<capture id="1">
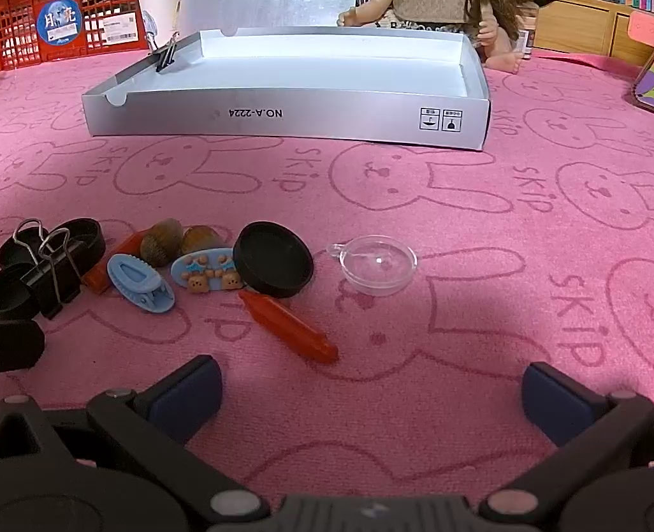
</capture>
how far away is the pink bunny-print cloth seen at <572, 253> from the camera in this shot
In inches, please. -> 8 inches.
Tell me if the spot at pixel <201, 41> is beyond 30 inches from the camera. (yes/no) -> No.
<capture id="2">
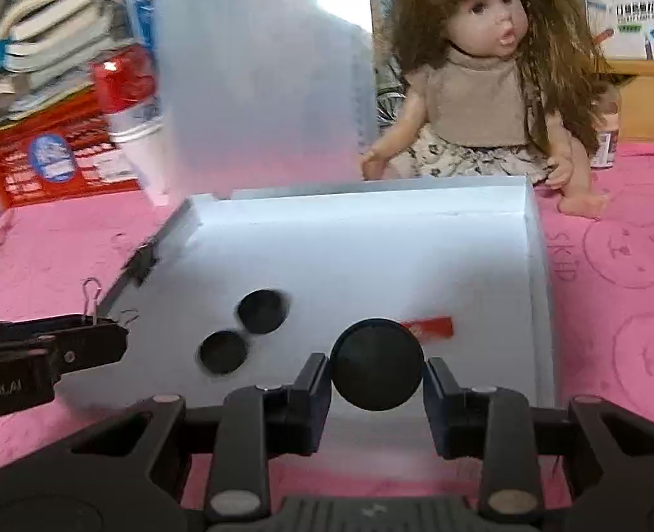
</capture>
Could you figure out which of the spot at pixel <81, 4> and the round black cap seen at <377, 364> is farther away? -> The spot at pixel <81, 4>.
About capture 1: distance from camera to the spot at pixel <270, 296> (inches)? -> 7 inches.
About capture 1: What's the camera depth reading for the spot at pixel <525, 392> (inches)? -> 5 inches.
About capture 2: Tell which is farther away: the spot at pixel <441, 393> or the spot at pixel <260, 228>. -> The spot at pixel <260, 228>.
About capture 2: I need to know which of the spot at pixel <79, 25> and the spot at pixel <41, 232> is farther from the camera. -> The spot at pixel <41, 232>.
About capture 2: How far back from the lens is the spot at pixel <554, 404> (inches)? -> 7 inches.
